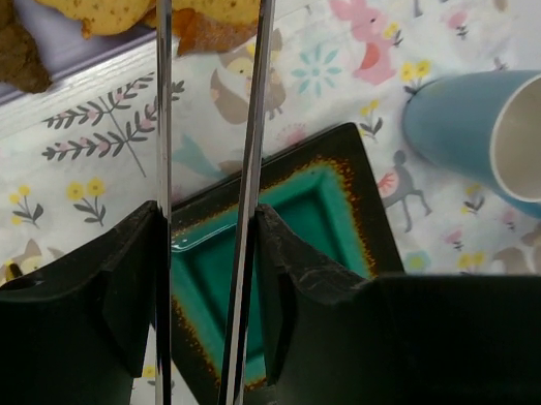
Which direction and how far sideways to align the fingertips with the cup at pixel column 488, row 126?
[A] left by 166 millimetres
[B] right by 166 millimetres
B
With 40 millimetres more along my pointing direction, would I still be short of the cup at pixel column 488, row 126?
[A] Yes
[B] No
A
